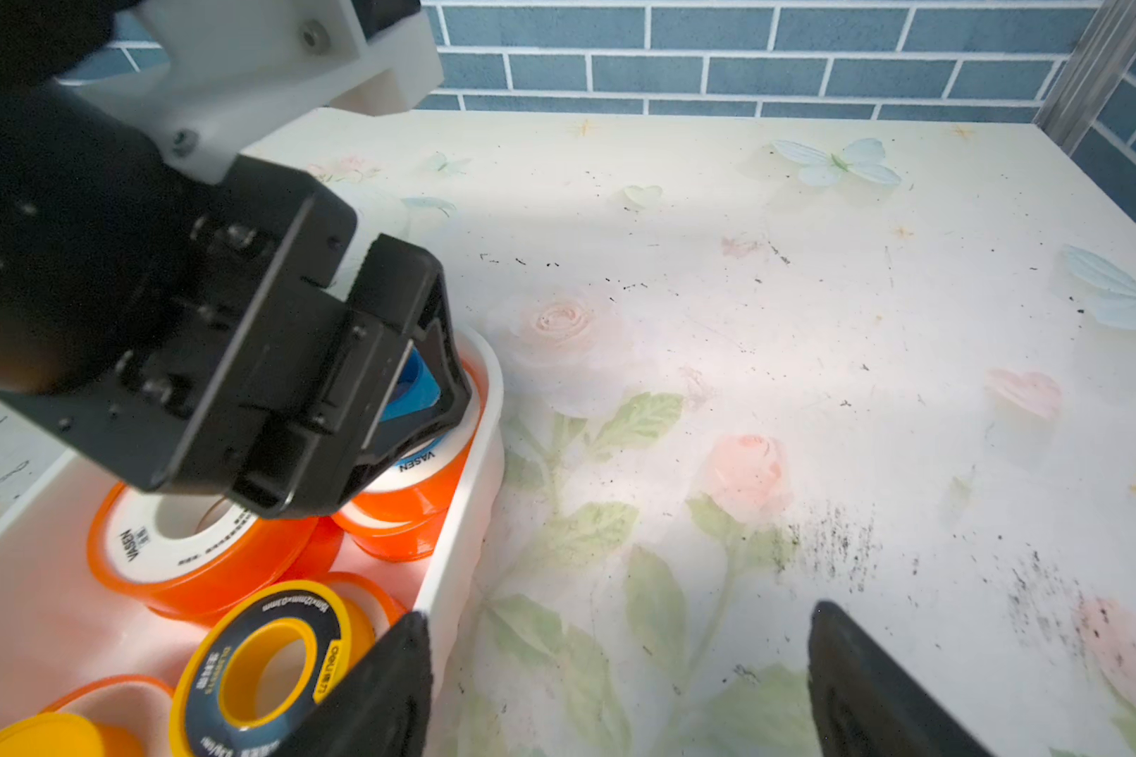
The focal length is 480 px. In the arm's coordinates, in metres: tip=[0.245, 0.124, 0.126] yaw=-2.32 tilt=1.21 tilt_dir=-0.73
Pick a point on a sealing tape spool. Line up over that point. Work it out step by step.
Sealing tape spool: pixel (245, 697)
Going straight down, the gripper lands at: (626, 722)
Offset right in the picture ≈ -0.130 m
Offset up in the picture ≈ 0.002 m
Picture right, in the arm's axes = (cos(yaw), sin(yaw)) = (cos(-2.32), sin(-2.32)) = (-0.681, -0.732)
Picture up, in the arm's axes = (-sin(yaw), cos(yaw)) = (0.732, -0.681)
Move = offset right × picture right + offset up × picture up = -0.130 × (-0.681, -0.732) + 0.002 × (0.732, -0.681) = (0.090, 0.094) m
Target = tip + move = (0.245, 0.124) + (0.090, 0.094) = (0.335, 0.218) m
Length of the move = √(0.090² + 0.094²) = 0.130 m
Lined up already (within 0.02 m)? 0.130 ≥ 0.02, so no
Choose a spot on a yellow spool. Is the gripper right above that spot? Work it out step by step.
Yellow spool: pixel (48, 735)
Going straight down, the gripper lands at: (626, 722)
Offset right in the picture ≈ -0.187 m
Offset up in the picture ≈ -0.009 m
Picture right, in the arm's axes = (cos(yaw), sin(yaw)) = (cos(-2.32), sin(-2.32)) = (-0.681, -0.732)
Picture up, in the arm's axes = (-sin(yaw), cos(yaw)) = (0.732, -0.681)
Move = offset right × picture right + offset up × picture up = -0.187 × (-0.681, -0.732) + (-0.009) × (0.732, -0.681) = (0.121, 0.143) m
Target = tip + move = (0.245, 0.124) + (0.121, 0.143) = (0.366, 0.267) m
Length of the move = √(0.121² + 0.143²) = 0.187 m
Lined up (within 0.02 m)? 0.187 ≥ 0.02, so no
